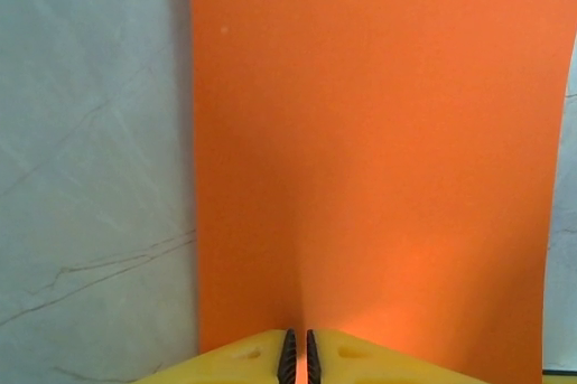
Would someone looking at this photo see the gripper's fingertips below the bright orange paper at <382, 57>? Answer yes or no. yes
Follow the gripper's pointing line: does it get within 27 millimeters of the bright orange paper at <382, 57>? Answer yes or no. no
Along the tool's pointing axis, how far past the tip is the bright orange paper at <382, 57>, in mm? approximately 13 millimeters
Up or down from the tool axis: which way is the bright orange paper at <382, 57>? up
